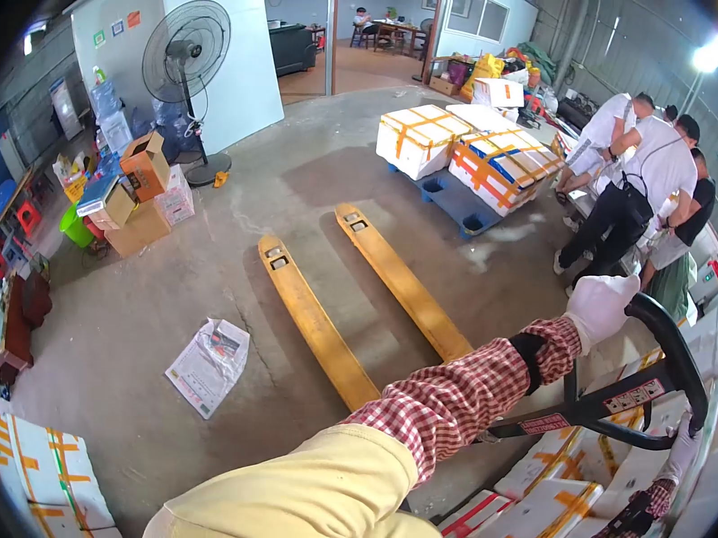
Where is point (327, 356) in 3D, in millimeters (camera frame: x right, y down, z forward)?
(-147, 400, 1210)

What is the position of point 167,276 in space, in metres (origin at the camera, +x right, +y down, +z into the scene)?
(-1.221, 0.041, 1.448)

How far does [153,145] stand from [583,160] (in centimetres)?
332.4

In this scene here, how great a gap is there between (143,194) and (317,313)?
144.3 centimetres

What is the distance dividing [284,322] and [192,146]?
2.301 m

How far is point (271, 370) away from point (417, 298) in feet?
2.745

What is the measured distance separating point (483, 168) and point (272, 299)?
161.9 centimetres

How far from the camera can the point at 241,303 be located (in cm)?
141.8

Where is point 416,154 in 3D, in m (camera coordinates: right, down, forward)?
(0.380, -0.775, 1.732)

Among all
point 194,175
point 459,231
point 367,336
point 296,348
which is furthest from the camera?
point 194,175

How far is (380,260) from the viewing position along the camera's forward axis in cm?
152.1

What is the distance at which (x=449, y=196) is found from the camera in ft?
6.241

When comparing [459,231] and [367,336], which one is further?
[459,231]

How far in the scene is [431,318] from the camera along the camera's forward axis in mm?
1368

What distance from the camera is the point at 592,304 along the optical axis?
23.2 centimetres

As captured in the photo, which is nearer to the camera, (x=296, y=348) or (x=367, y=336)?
(x=296, y=348)

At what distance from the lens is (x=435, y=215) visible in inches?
73.47

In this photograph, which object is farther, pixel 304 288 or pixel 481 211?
pixel 481 211

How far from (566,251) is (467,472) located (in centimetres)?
173.6

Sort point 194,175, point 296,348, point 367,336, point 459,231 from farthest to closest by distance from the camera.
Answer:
point 194,175
point 459,231
point 367,336
point 296,348

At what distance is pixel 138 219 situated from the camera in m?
1.467

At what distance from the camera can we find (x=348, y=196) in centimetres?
197.4

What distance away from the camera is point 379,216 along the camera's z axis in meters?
1.874
